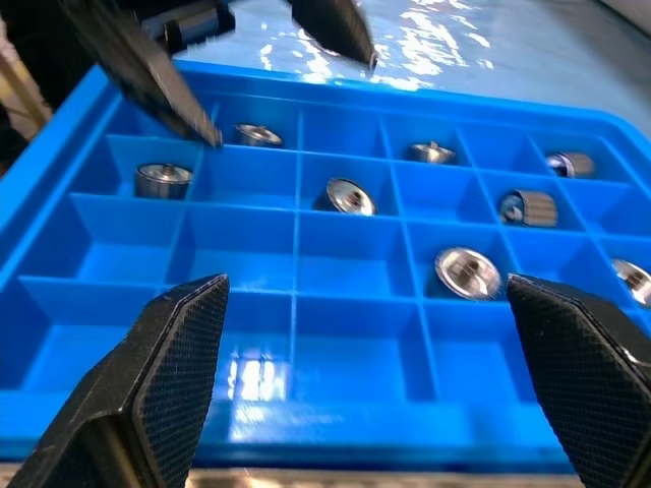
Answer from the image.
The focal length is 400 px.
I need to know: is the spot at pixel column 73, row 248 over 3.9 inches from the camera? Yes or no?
Yes
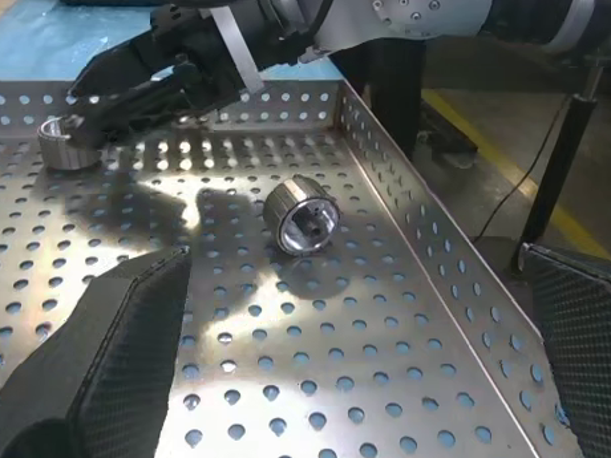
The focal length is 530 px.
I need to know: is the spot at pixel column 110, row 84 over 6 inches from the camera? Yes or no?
Yes
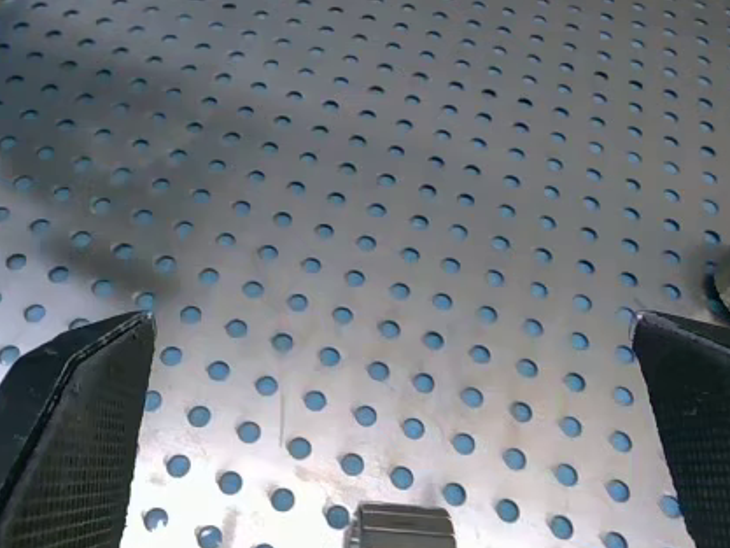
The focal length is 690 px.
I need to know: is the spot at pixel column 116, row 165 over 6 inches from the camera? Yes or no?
Yes
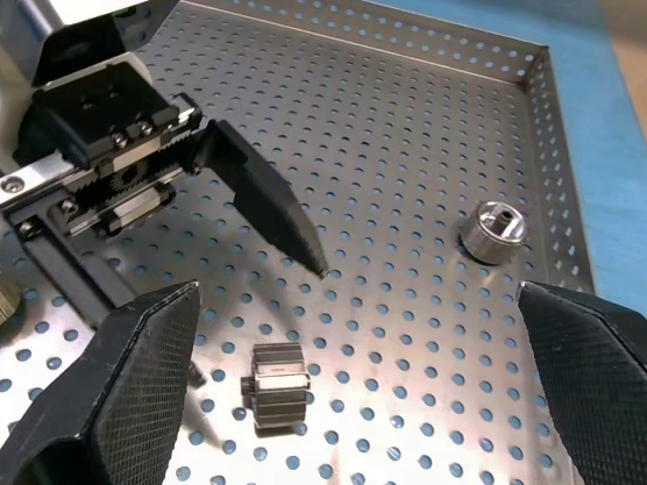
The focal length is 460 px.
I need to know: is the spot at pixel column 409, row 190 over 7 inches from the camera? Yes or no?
Yes
